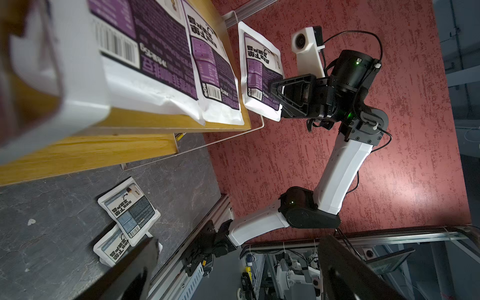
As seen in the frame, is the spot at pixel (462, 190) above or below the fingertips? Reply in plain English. The spot at pixel (462, 190) appears above the fingertips in the frame.
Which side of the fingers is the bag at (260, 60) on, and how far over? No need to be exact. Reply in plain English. Estimate: 3cm to the right.
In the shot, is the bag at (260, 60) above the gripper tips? Yes.
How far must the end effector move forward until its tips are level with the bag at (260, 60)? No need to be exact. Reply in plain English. 22cm forward.
